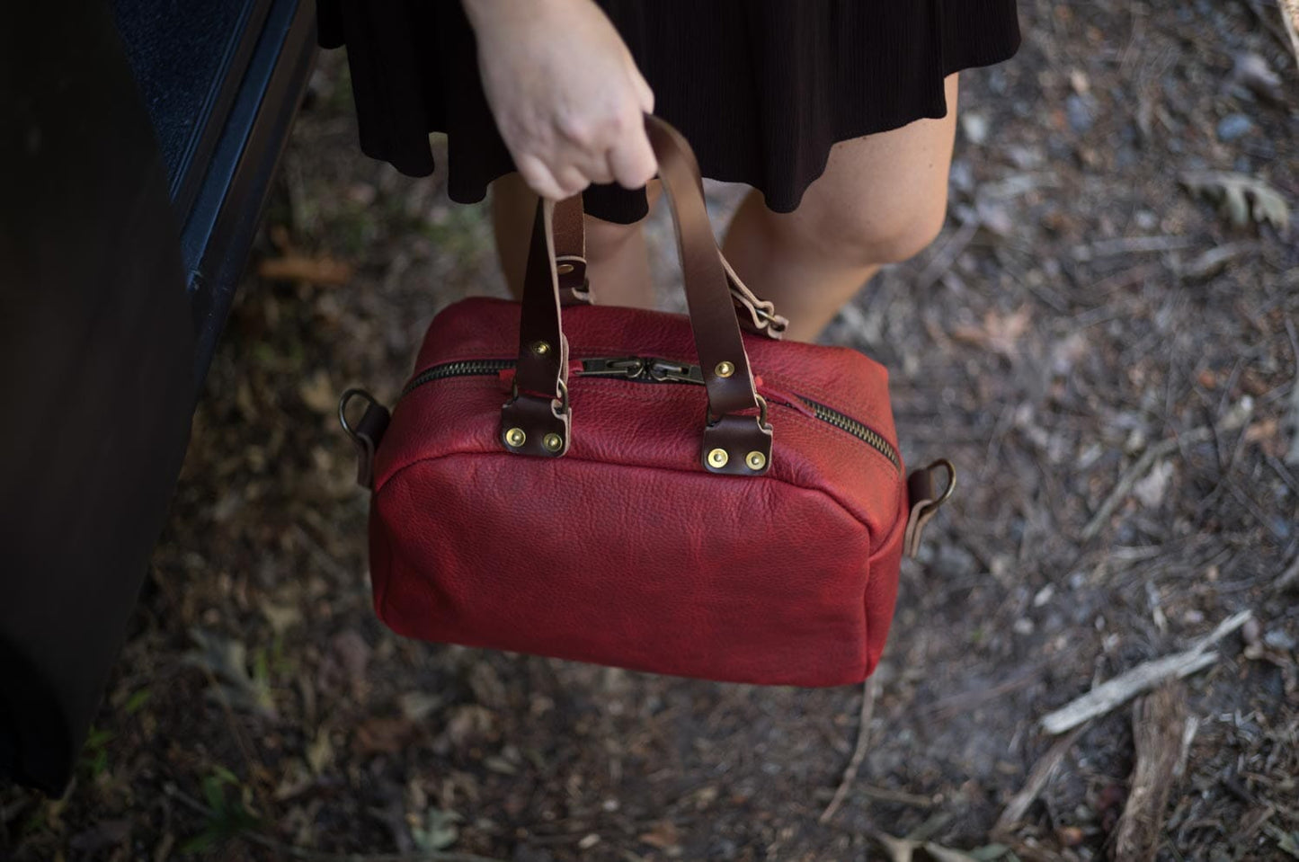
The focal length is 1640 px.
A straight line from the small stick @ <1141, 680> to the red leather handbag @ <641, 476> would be 48.2 centimetres long.
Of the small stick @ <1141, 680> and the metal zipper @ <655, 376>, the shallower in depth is the metal zipper.
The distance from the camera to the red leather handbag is 85.7 centimetres.
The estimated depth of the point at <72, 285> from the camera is 75.6 centimetres.
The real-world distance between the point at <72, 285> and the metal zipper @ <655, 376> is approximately 29.5 centimetres.
